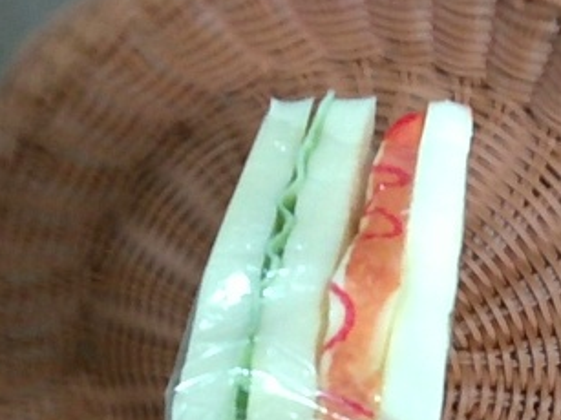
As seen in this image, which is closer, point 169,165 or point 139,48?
point 139,48

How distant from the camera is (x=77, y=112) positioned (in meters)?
0.248

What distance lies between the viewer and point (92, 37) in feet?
0.759

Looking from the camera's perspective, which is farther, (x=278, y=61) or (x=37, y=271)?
(x=37, y=271)

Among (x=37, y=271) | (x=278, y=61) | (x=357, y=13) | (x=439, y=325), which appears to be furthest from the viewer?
(x=37, y=271)

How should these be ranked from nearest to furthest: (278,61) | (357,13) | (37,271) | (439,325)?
1. (439,325)
2. (357,13)
3. (278,61)
4. (37,271)

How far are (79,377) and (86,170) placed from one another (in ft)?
0.267

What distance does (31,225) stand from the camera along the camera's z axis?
26.3 centimetres

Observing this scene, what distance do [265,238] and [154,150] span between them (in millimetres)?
137

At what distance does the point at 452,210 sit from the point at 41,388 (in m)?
0.192

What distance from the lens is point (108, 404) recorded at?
0.283 meters

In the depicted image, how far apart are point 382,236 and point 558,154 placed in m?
0.122

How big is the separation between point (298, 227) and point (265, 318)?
0.021 m

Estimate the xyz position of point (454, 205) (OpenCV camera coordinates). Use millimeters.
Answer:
(36, -1, 146)

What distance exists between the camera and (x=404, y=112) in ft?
0.796

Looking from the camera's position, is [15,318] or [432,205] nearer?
[432,205]

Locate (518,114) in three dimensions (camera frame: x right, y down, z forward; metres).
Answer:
(0.080, -0.033, 0.236)

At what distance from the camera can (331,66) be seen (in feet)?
0.818

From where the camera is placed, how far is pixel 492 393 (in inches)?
9.44

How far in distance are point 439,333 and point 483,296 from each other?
117 millimetres

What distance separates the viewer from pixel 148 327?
0.279 metres

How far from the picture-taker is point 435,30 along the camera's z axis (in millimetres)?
225

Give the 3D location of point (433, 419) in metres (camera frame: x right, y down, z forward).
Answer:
(0.027, 0.038, 0.122)
